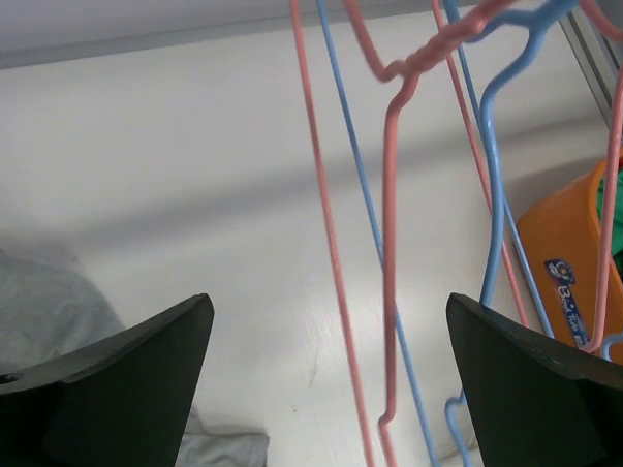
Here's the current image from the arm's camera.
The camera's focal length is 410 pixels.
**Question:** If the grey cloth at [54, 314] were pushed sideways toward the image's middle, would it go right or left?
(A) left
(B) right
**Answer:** B

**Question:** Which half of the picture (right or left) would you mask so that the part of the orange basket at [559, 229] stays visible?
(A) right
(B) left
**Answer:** B

